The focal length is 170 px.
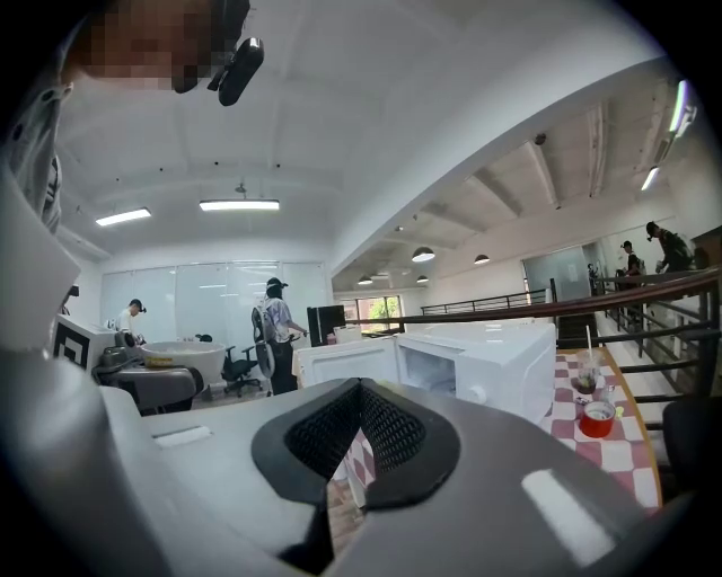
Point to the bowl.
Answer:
[181,360]

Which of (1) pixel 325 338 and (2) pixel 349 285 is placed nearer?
(1) pixel 325 338

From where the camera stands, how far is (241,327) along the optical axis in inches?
115.59

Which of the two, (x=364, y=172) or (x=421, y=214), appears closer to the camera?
(x=364, y=172)

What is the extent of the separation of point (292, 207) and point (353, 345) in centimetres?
388.3

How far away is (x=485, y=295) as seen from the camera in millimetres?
5330

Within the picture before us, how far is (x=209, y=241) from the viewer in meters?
2.83

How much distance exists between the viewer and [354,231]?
275.4 cm

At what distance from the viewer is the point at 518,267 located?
4.26m

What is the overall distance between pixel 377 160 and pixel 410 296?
5654 millimetres

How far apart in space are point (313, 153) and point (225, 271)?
9.179ft

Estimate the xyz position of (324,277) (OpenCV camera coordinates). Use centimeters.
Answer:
(-84.4, -31.0, 381.5)

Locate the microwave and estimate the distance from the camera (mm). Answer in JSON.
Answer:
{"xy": [474, 364], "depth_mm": 261}

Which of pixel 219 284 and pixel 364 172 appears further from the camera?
pixel 219 284

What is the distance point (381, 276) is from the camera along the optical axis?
6.52 meters

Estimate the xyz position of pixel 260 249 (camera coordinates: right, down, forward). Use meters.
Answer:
(-2.170, -0.897, 3.288)

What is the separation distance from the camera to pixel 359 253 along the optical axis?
2.95 m

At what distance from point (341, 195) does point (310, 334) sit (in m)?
2.77

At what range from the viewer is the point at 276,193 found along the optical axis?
2.93m
